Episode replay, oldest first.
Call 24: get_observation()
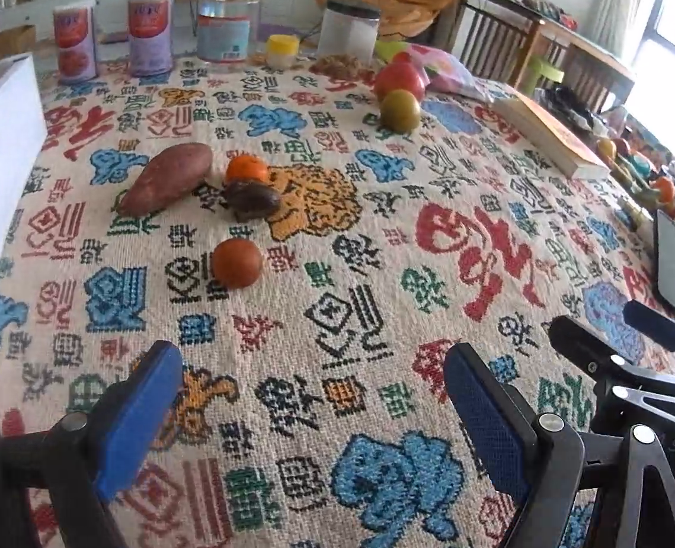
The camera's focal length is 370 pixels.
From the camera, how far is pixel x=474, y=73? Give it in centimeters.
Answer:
195.5
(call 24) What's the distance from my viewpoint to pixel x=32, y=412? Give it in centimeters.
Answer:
14.0
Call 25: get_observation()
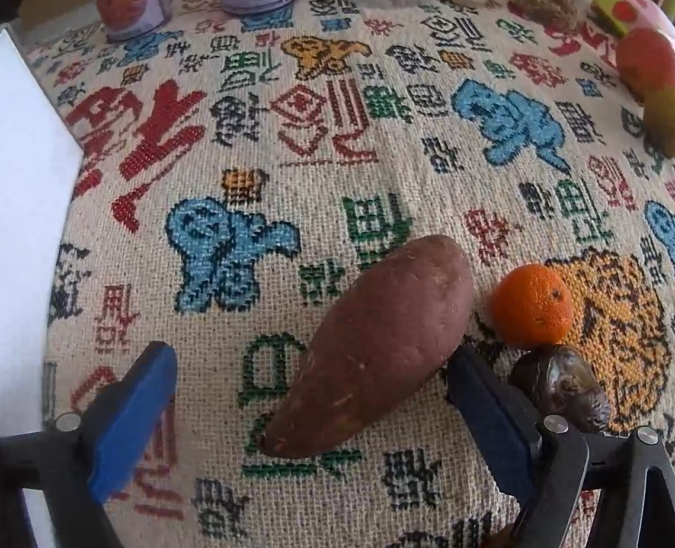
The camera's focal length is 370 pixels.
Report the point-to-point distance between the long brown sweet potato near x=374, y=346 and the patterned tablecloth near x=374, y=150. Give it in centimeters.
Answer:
10.7
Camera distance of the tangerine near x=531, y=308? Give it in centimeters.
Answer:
11.5
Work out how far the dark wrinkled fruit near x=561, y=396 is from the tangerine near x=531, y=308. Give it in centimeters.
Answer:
3.3
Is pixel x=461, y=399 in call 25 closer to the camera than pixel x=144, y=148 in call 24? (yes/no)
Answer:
Yes.
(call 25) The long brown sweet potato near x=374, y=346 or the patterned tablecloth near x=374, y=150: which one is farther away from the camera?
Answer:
patterned tablecloth
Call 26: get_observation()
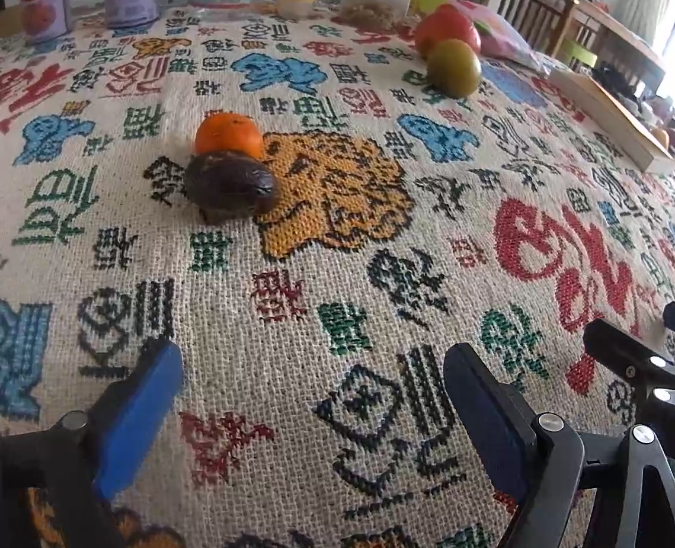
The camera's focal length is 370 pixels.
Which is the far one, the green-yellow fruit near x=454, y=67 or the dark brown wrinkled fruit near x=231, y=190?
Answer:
green-yellow fruit
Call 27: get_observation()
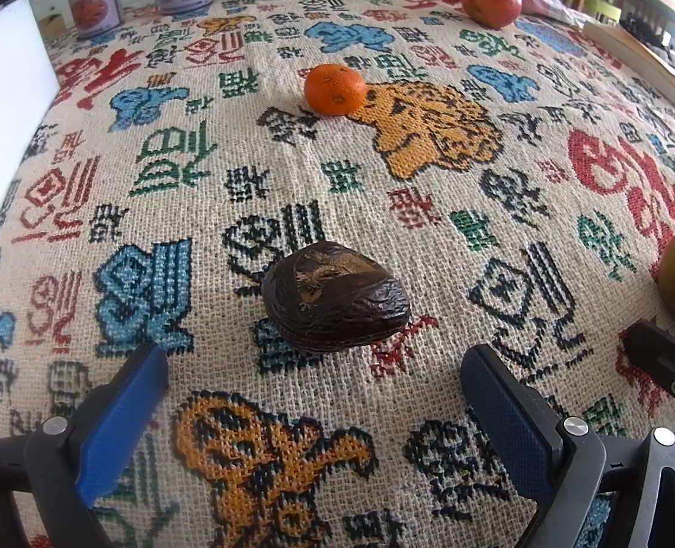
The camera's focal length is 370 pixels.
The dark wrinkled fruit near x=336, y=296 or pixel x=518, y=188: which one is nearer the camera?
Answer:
dark wrinkled fruit near x=336, y=296
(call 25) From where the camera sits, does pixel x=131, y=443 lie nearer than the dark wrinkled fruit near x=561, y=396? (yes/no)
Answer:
Yes.
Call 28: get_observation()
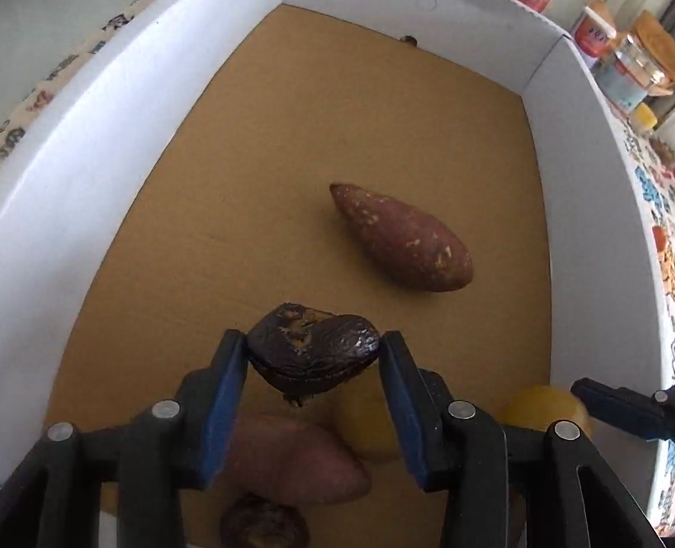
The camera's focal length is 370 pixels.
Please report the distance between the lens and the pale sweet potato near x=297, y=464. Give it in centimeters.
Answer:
13.2
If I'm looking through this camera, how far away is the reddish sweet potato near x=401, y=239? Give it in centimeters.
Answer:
18.5
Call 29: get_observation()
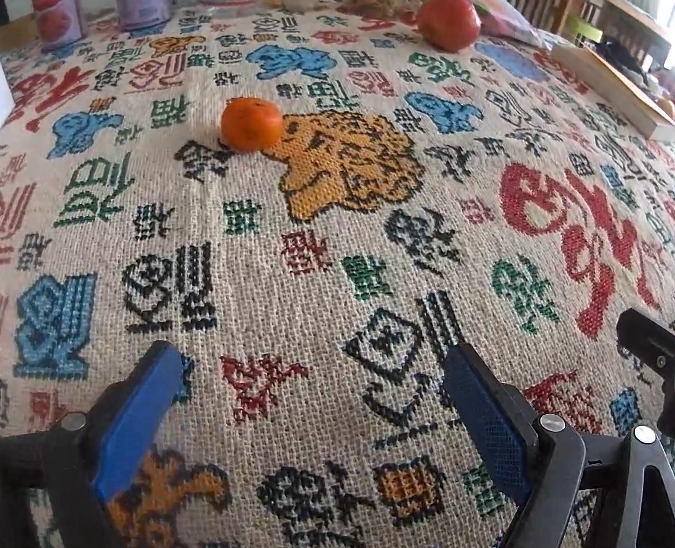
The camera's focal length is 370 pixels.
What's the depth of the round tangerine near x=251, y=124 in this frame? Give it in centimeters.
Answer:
17.3
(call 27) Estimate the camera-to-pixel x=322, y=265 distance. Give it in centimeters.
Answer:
10.5
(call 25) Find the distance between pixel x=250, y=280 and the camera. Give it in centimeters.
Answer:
14.3
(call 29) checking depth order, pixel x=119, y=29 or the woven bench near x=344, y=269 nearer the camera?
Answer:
woven bench near x=344, y=269
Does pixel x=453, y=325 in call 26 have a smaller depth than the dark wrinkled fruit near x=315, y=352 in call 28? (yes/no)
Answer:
No.
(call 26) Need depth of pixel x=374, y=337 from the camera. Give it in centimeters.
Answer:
13.6
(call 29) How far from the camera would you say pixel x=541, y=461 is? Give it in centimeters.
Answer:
6.4
